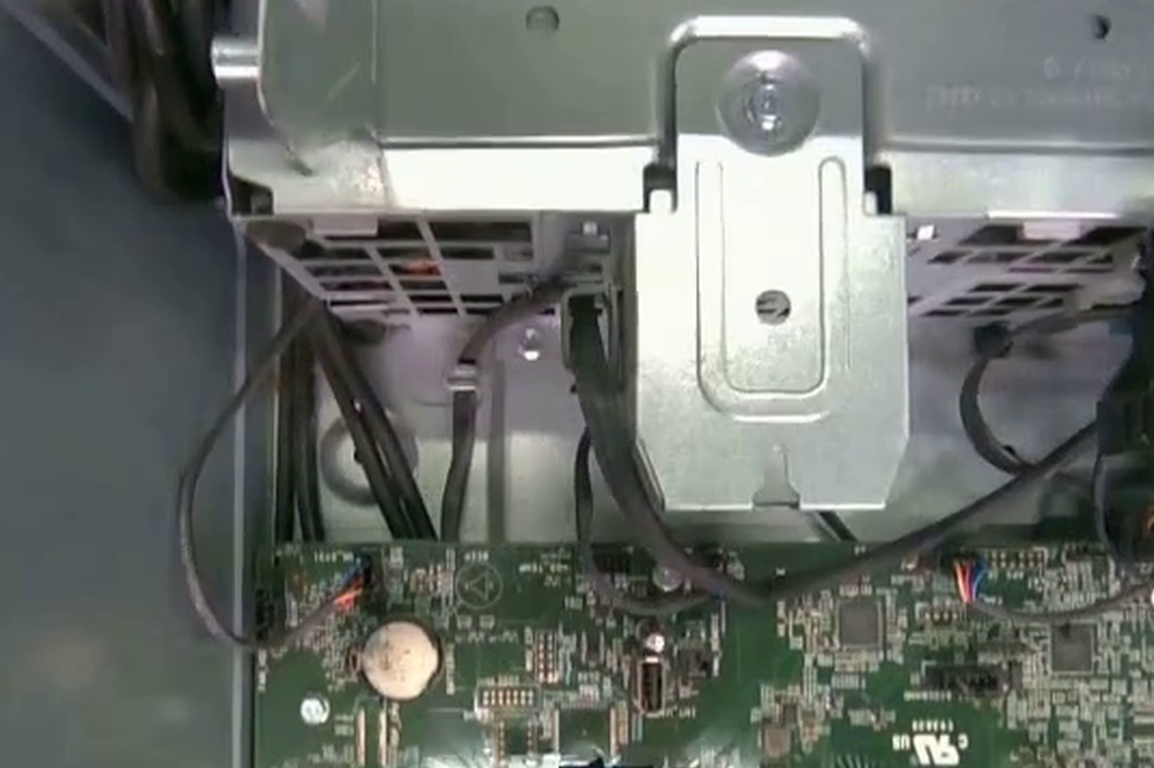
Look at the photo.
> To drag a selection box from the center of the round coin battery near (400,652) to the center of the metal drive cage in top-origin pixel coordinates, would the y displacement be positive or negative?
negative
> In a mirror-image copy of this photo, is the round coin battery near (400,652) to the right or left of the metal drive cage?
right
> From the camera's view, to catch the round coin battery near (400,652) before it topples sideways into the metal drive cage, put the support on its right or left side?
right
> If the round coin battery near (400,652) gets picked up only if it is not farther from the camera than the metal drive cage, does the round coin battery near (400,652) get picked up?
no
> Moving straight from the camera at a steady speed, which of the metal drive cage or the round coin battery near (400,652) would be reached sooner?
the metal drive cage
